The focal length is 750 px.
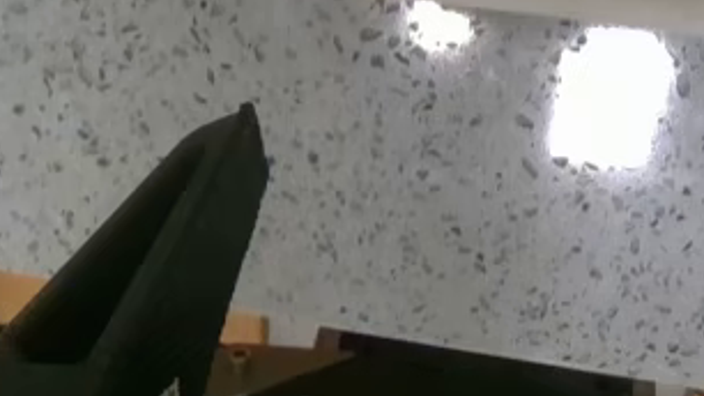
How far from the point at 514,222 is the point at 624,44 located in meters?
0.056

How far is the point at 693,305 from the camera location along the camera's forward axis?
19.7 centimetres

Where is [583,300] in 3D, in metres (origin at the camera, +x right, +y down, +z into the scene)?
(0.066, 0.029, 0.206)

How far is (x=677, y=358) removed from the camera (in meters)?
0.208

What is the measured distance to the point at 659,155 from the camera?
0.582ft

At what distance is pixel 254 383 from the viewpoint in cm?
33.2

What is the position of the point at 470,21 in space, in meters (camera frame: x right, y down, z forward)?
(0.028, -0.041, 0.173)

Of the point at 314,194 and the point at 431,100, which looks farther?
the point at 314,194

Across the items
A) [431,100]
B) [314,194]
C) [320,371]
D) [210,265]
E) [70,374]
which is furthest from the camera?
[320,371]

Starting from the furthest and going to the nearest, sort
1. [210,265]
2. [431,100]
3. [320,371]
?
[320,371] > [431,100] > [210,265]

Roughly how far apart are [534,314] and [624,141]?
0.060 meters

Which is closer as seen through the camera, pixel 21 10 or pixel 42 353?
pixel 42 353

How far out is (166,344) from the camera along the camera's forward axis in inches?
3.60

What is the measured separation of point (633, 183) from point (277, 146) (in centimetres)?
9.4

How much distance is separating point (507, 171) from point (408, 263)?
1.65 inches

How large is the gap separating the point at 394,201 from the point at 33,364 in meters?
0.132

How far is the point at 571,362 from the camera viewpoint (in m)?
0.218

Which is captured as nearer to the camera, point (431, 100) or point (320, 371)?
point (431, 100)

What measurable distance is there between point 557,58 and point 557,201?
0.131 ft

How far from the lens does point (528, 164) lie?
0.617ft

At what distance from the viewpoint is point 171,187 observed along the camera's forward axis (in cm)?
10.3

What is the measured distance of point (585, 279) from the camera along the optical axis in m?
0.202

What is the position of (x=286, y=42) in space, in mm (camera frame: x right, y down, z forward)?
(-15, -38, 187)
